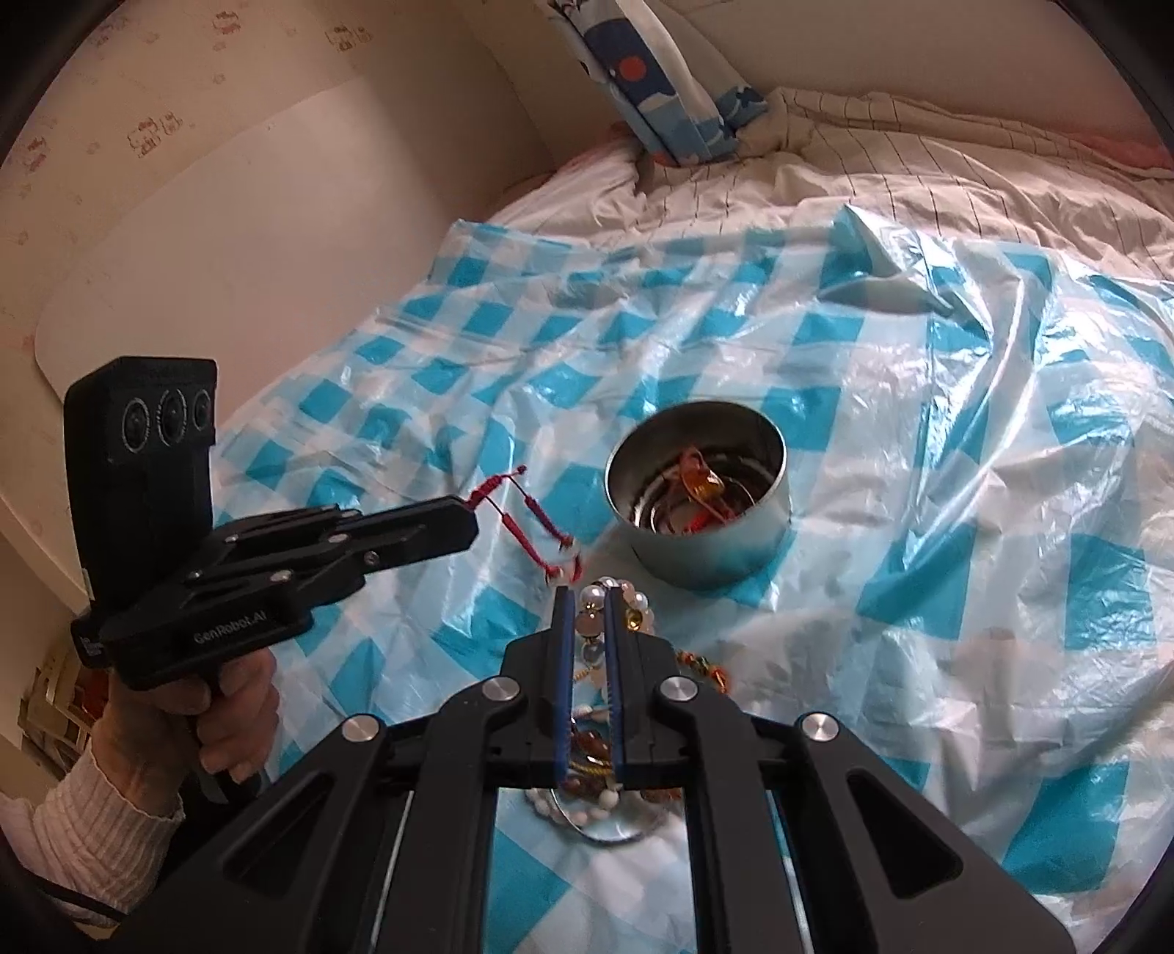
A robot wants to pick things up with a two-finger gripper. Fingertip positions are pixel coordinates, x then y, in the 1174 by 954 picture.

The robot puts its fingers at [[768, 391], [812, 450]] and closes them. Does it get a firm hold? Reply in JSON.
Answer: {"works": false, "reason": "misses"}

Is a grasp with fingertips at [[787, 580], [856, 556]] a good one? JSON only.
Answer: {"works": false, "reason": "misses"}

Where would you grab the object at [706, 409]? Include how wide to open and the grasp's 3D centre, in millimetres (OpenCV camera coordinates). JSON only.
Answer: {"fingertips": [[740, 471], [795, 451]], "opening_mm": 35, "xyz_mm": [101, -18, 241]}

